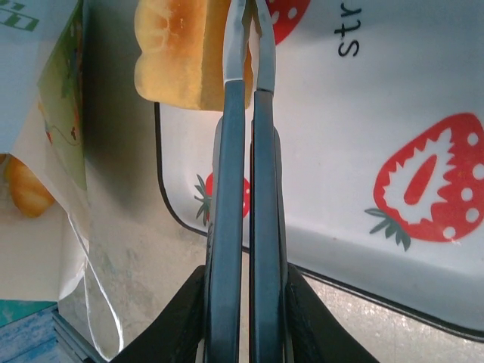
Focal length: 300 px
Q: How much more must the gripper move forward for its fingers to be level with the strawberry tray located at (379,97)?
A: around 0.080 metres
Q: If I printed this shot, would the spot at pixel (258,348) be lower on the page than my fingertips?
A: yes
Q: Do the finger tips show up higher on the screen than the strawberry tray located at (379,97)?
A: no
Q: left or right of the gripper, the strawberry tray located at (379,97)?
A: right
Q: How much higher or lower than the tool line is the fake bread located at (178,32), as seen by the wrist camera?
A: 0.070 metres up
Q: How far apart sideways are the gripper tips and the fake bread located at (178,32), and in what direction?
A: 0.038 metres left
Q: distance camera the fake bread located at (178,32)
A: around 0.165 metres
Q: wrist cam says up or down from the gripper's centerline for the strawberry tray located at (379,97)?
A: up
